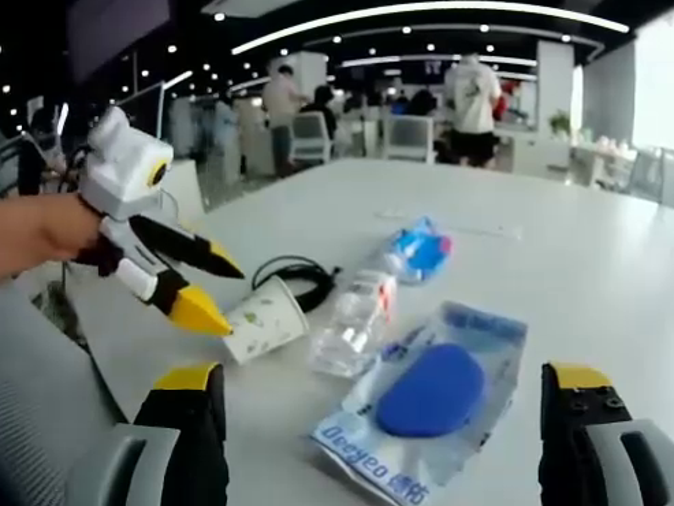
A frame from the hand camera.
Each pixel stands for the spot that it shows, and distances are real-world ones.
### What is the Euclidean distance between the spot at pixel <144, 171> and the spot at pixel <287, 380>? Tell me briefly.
Looks like 221 mm.

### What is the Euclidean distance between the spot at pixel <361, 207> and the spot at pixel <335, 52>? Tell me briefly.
Looks like 5612 mm.

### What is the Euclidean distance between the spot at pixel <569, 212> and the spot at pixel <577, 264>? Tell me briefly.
Looks like 302 mm.

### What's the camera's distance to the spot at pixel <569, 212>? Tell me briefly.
It's about 558 mm away.

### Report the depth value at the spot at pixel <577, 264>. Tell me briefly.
Close to 359 mm.

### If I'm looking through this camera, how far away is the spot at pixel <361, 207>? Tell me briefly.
Close to 671 mm.

